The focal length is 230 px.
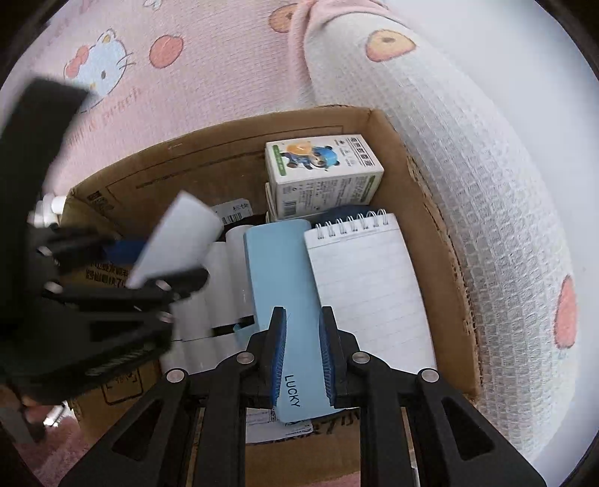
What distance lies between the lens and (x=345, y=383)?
0.071m

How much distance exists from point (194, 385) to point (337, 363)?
0.054 metres

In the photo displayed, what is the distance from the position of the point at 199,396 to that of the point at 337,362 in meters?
0.052

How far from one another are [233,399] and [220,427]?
0.039 ft

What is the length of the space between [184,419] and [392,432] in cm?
6.4

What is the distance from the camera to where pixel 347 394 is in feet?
0.220

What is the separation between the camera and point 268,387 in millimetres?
69

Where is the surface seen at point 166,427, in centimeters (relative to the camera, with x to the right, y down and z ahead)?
(-3.9, 4.9, 4.4)

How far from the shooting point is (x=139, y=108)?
28.8cm

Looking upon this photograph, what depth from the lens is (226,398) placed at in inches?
2.32

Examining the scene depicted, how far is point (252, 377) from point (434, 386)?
65 millimetres

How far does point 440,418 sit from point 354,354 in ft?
0.138

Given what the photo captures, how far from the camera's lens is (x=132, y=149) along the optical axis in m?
0.336

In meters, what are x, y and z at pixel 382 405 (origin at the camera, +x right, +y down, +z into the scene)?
(0.024, 0.045, 0.056)

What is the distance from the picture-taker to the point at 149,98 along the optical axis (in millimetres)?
286

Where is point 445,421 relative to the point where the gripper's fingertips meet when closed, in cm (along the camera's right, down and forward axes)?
(4.2, 1.3, -8.4)

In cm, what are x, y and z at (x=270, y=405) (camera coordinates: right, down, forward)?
(-1.1, 5.2, 6.7)

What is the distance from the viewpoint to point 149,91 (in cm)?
27.6

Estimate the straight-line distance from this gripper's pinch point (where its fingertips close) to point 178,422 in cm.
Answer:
9.0

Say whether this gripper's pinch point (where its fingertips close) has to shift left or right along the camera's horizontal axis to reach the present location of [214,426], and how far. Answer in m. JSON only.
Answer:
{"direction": "left", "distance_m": 0.025}

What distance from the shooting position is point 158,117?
0.324 m
